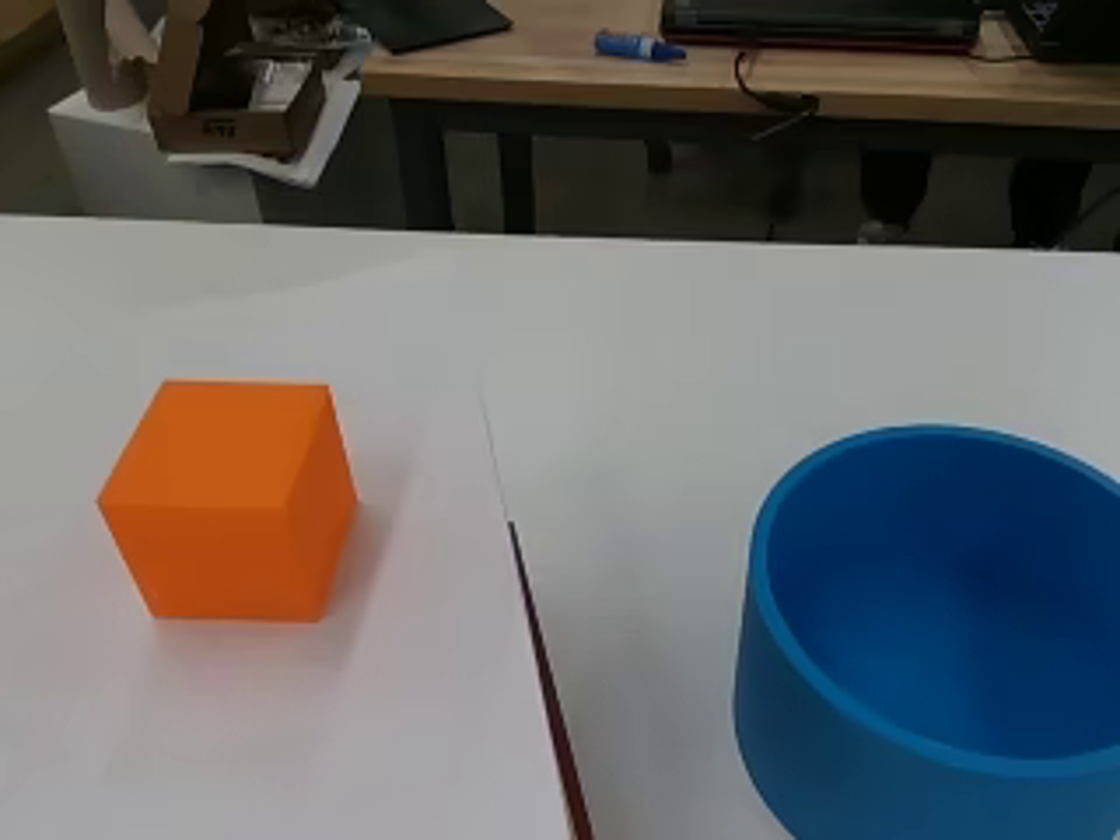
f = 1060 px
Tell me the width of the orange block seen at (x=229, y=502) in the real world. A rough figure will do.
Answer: 75 millimetres
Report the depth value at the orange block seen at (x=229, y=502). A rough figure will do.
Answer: 283 millimetres
